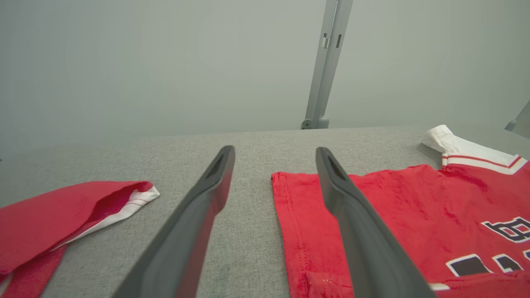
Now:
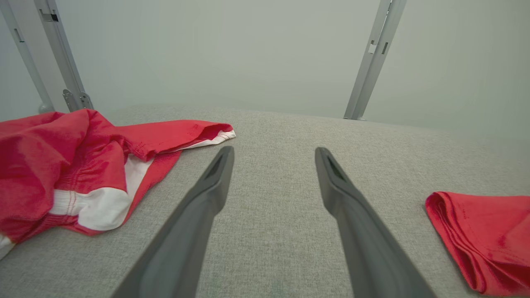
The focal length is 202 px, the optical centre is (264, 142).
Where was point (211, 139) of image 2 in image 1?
[116, 212]
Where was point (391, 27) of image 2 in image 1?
[342, 17]
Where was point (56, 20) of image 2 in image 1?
out of view
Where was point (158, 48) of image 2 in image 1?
[65, 63]
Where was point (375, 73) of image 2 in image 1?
[332, 68]
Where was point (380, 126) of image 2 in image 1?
[348, 136]
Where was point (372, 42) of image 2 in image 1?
[324, 35]
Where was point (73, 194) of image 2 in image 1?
out of view
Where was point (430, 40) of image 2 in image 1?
[383, 29]
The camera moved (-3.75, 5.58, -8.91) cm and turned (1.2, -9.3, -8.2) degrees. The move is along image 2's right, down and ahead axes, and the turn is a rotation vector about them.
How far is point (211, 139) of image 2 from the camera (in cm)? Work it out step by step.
In image 1: (116, 212)
Lens distortion: small
Without the rotation = (116, 212) rotated by (-1.2, 9.3, 8.2) degrees = (153, 192)
Disparity in x = 153 − 211 = -58 px
Pixels from centre = 153 − 264 = -111 px
Depth = (focal length × move right − pixels from centre × move ahead) / disparity = (202 × (-3.75) − (-111) × (-8.91)) / (-58) = (-757.5 − 989.01) / (-58) = -1746.51 / (-58) = 30.1 cm
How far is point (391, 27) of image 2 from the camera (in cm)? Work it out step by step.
In image 1: (342, 17)
Lens distortion: small
Without the rotation = (342, 17) rotated by (-1.2, 9.3, 8.2) degrees = (400, 28)
Disparity in x = 400 − 391 = 9 px, too small to triangulate
Depth by eye ≈ 58.6 cm
